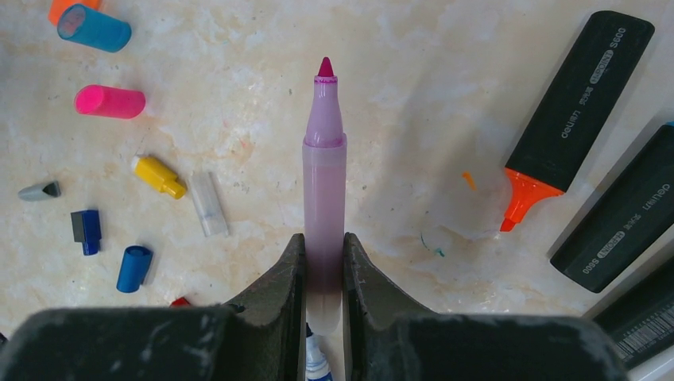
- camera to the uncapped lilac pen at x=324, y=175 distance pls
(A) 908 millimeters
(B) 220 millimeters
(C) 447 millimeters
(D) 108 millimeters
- D
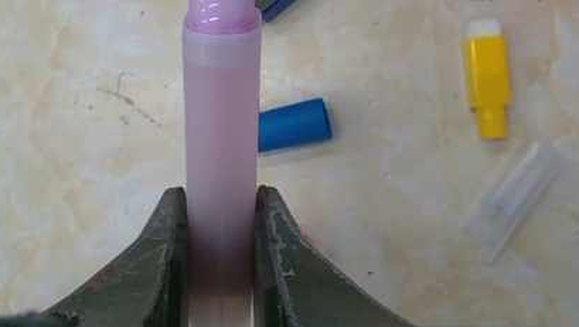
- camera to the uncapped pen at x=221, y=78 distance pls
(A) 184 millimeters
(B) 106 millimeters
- B
